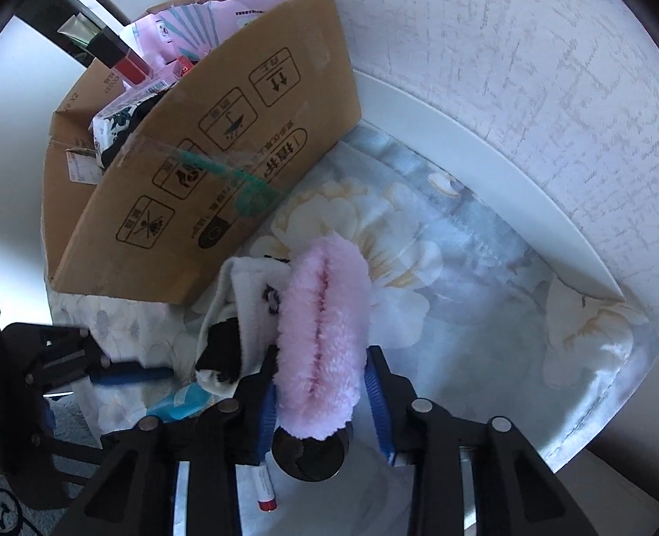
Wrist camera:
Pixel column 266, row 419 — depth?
Approx. 7.3 cm
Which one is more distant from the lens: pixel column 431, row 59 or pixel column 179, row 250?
Pixel column 179, row 250
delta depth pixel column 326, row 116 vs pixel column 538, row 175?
Approx. 4.2 cm
